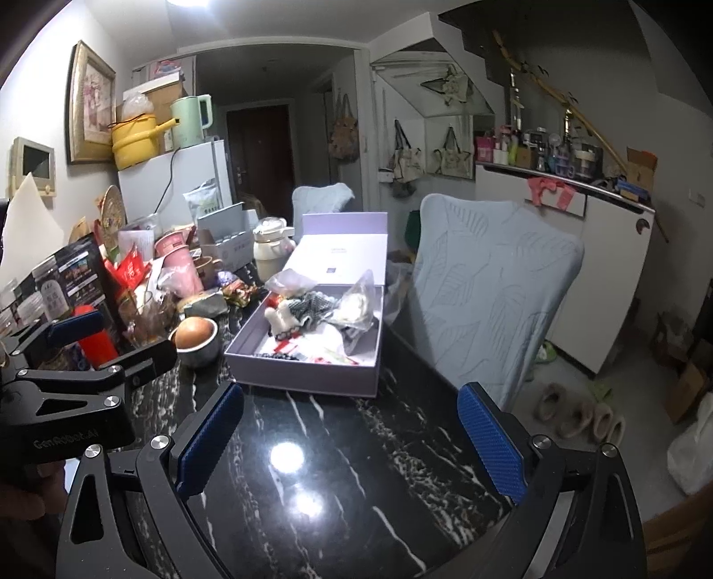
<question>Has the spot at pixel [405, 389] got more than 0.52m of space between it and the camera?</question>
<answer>No</answer>
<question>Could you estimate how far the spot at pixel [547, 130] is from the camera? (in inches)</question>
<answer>45.8in</answer>
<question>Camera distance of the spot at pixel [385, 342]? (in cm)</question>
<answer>46.8cm</answer>
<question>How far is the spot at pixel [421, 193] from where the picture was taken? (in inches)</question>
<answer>89.1in</answer>
